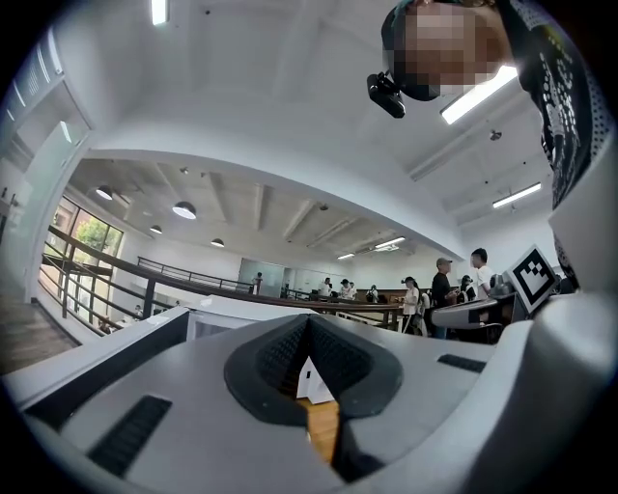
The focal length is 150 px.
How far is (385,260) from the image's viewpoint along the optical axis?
517.5 centimetres

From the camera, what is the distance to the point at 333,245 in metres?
5.549

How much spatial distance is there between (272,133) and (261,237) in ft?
13.474

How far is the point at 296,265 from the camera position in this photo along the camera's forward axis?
539.4 cm

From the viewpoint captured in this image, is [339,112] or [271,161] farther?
[339,112]

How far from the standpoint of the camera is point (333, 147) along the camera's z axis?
1783mm

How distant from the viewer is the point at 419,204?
7.709ft

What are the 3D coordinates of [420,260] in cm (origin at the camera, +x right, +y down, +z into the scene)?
(392.7, 49.4, 431.4)

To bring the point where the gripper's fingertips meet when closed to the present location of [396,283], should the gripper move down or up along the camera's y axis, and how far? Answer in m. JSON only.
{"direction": "down", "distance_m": 1.277}

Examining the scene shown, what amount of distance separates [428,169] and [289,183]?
8.834 ft

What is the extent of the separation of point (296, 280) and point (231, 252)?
255.5cm

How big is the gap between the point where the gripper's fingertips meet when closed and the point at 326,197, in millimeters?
1633

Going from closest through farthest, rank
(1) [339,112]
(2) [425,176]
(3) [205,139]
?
(3) [205,139] → (1) [339,112] → (2) [425,176]

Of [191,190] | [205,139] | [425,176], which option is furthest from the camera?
[191,190]

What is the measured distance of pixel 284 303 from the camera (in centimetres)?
107.8

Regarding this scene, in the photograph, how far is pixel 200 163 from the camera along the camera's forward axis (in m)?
1.196

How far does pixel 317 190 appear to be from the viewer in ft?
4.990

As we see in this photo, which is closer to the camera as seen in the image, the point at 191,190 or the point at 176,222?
the point at 191,190

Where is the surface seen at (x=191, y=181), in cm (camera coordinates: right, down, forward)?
(-311.7, -172.8, 312.3)

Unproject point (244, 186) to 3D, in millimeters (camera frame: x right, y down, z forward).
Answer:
(-1684, -1594, 3578)

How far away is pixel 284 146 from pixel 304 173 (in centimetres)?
43.7

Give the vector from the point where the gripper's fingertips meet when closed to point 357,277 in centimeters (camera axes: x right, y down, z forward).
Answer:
(190.6, 115.4, 521.0)

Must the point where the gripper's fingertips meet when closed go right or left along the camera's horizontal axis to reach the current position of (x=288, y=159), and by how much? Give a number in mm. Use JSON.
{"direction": "left", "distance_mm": 220}

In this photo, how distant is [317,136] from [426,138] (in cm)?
192.9

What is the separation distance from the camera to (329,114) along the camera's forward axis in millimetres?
1796

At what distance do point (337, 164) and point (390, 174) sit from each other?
1156 mm
